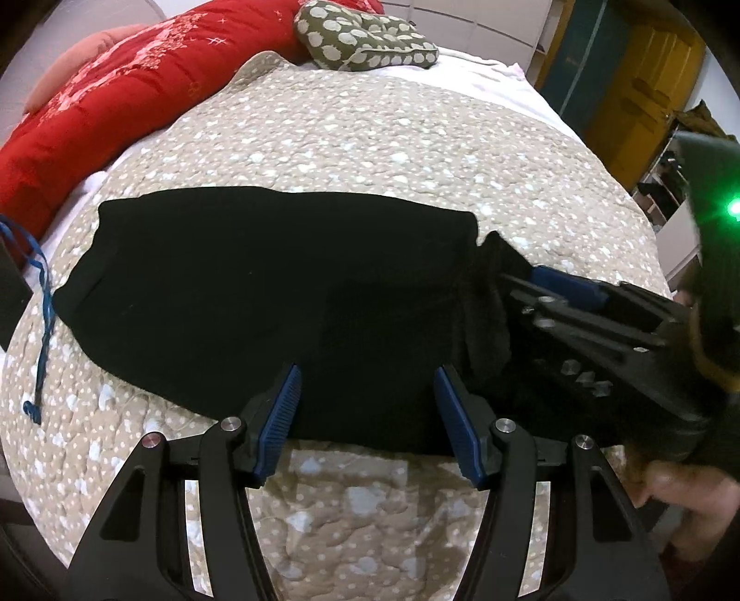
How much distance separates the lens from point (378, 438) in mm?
126

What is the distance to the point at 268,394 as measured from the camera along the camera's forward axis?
9.4cm

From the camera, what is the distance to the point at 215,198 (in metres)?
0.172

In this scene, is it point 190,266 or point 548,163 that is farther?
point 548,163

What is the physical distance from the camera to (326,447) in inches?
4.95

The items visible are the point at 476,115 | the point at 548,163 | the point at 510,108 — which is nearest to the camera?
the point at 548,163

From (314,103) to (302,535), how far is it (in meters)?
0.448

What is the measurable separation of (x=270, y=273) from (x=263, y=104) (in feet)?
1.080

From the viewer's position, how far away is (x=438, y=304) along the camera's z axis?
0.520 feet

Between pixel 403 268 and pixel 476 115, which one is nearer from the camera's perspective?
pixel 403 268

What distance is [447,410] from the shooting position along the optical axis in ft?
0.323

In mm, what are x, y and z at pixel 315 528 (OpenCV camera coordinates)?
(-24, 108, 104)

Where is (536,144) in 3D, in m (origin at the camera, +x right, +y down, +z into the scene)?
(0.282, -0.262, 0.356)

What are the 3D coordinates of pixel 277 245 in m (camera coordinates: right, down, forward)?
(-0.052, -0.034, 0.162)

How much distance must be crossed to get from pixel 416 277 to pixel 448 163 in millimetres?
180

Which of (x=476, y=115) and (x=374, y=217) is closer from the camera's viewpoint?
(x=374, y=217)

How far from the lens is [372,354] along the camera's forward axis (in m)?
0.143

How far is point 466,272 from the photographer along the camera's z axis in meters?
0.167

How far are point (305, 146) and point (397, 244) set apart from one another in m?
0.172

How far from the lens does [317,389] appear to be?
5.22 inches

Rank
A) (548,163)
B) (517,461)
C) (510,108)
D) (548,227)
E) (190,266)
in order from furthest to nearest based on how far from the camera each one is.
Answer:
(510,108) → (548,163) → (548,227) → (190,266) → (517,461)

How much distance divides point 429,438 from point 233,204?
18.5 cm
